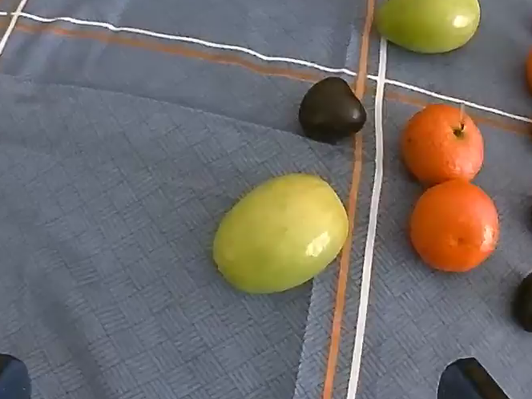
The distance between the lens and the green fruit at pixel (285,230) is 162 mm.
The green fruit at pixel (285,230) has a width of 48 mm.
